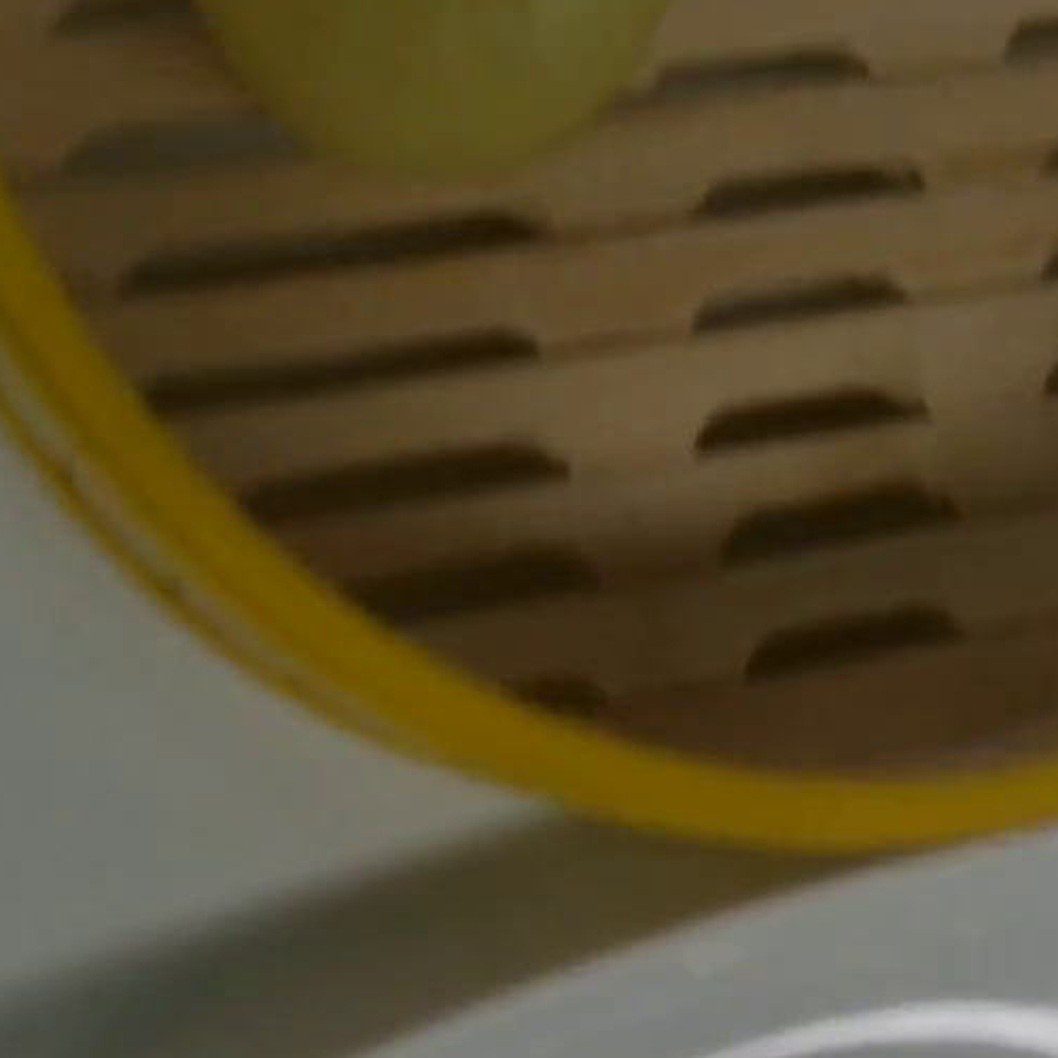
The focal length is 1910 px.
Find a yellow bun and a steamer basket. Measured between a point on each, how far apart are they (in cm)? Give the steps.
Yellow bun: pixel (433, 58), depth ~ 21.3 cm
Steamer basket: pixel (810, 471), depth ~ 24.6 cm
Offset in the image plane ~ 6.4 cm
Depth offset = 24.6 - 21.3 = 3.3 cm
Distance = sqrt(offset in the image plane**2 + depth offset**2) = sqrt(6.4**2 + 3.3**2) = 7.2 cm
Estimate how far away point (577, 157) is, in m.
0.233
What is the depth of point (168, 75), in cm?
21.7
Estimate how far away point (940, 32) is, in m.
0.245
